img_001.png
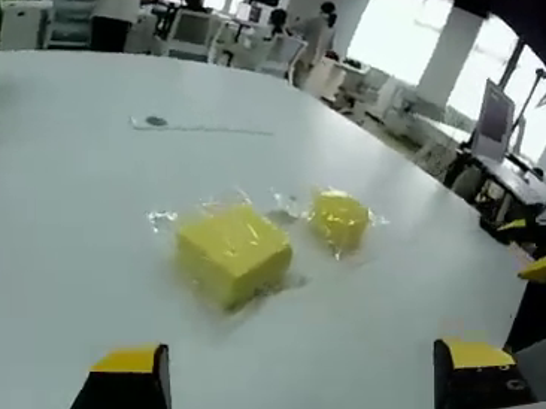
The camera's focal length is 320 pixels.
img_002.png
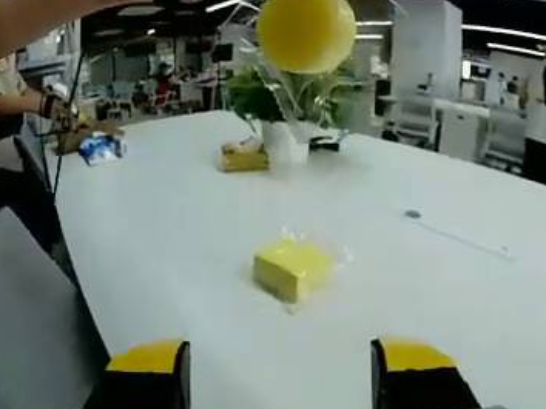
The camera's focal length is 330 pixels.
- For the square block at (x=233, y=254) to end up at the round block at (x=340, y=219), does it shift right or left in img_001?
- right
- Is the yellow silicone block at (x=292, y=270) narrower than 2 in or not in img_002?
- no
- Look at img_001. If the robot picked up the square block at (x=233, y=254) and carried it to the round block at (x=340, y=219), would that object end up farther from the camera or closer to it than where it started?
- farther
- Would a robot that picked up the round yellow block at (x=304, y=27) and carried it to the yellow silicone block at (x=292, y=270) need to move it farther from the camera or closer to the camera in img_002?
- farther
